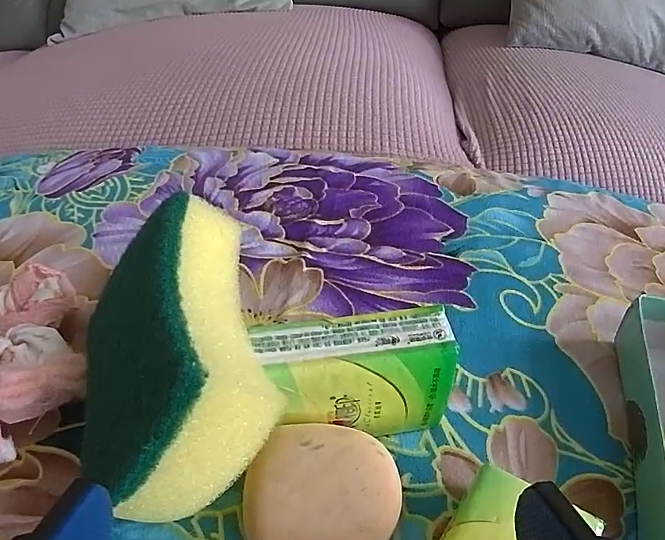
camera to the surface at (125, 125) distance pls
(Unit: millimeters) That's 376 mm.
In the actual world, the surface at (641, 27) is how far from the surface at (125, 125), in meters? 0.668 m
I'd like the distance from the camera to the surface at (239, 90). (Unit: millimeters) 410 mm, roughly.
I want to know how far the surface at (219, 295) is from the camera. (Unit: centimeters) 14.2 cm, roughly.
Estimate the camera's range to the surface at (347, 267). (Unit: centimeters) Depth: 23.3 cm.
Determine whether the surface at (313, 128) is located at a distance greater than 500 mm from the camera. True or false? False
